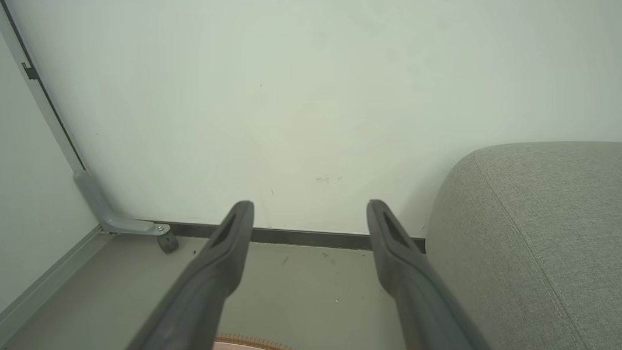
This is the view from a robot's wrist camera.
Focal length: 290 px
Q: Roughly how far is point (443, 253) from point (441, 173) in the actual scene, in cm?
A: Roughly 19.6 cm.
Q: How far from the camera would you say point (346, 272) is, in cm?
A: About 67.0 cm from the camera.
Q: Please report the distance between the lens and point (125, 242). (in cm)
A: Depth: 84.4 cm.
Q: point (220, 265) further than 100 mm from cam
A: no
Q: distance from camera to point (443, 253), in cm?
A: Looks like 44.9 cm.
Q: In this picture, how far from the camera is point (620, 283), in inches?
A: Roughly 8.2 in.
